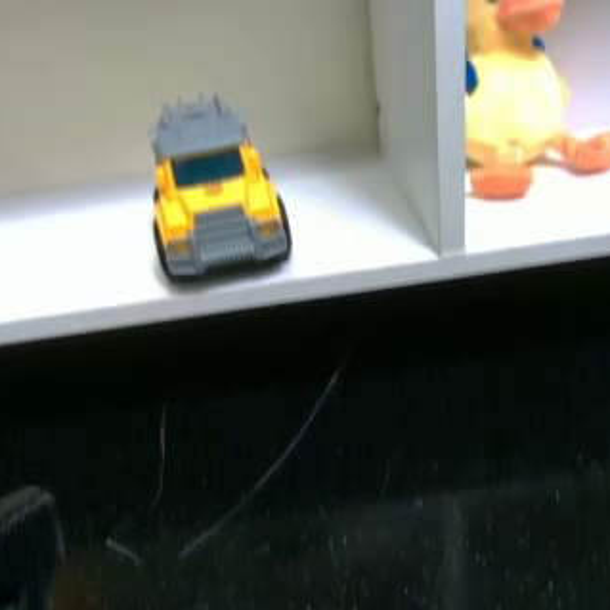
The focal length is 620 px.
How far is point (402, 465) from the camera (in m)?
0.326
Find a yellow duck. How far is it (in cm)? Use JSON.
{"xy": [519, 96], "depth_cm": 33.8}
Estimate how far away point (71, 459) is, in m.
0.359
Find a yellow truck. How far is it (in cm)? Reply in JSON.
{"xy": [222, 232], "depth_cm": 28.5}
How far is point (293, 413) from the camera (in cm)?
37.2
